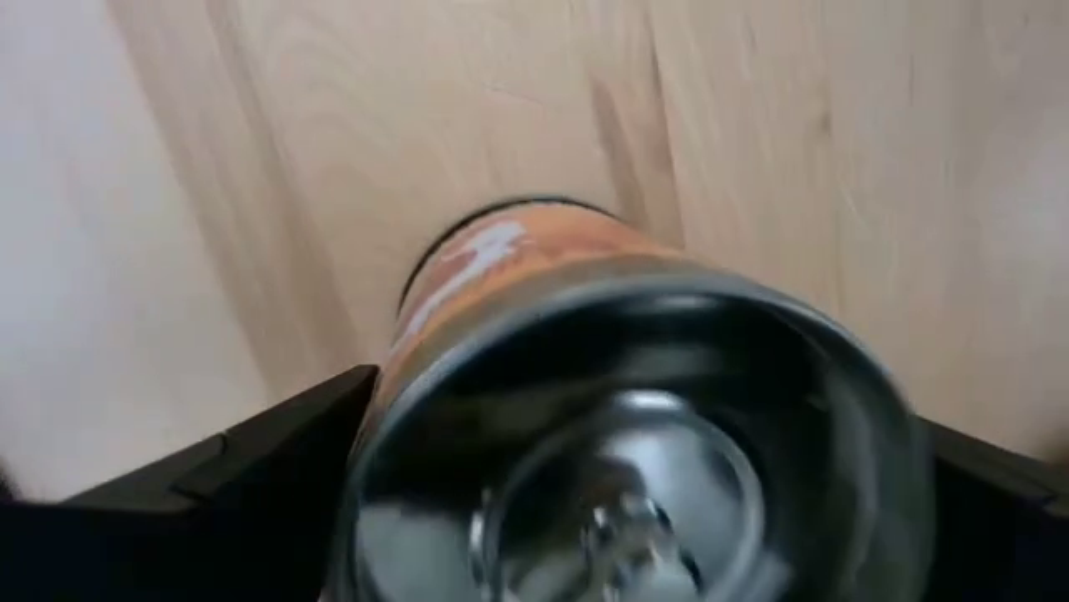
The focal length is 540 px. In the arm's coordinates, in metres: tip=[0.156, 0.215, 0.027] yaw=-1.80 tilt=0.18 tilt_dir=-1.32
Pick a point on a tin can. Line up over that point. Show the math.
Tin can: at (640, 442)
Spot straight below the gripper: (584, 390)
Gap right in the image ≈ -0.001 m
Gap up in the image ≈ 0.007 m, after correcting for the viewing angle (in raw pixels, the point is below the landing spot)
Image right, in the arm's axes = (cos(yaw), sin(yaw)) = (cos(-1.80), sin(-1.80)) = (-0.227, -0.974)
Image up, in the arm's axes = (-sin(yaw), cos(yaw)) = (0.974, -0.227)
Move = gap right × image right + gap up × image up = -0.001 × (-0.227, -0.974) + 0.007 × (0.974, -0.227) = (0.007, -0.001) m
New position = tip + move = (0.156, 0.215) + (0.007, -0.001) = (0.163, 0.214) m
Distance to move = √(0.007² + (-0.001)²) = 0.007 m
Lined up before the move (within 0.02 m)? 0.007 < 0.02, so yes
